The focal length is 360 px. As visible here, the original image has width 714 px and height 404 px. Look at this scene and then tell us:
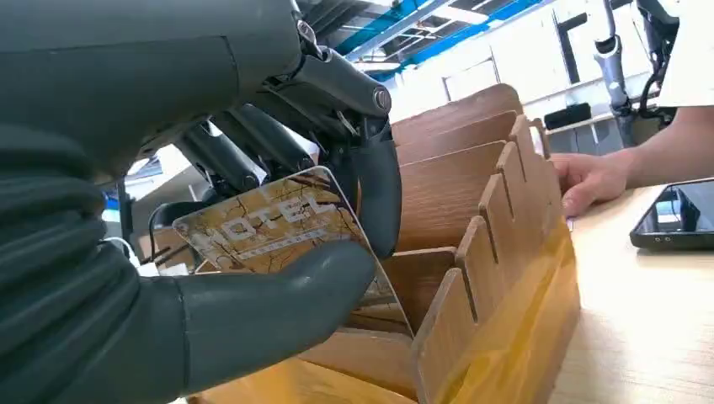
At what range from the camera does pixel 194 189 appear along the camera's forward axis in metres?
1.01

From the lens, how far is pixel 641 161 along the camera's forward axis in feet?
1.32

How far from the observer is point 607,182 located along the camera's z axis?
1.268 feet

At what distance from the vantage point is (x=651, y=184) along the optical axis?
406 mm

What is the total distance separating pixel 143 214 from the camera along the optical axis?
1117 mm
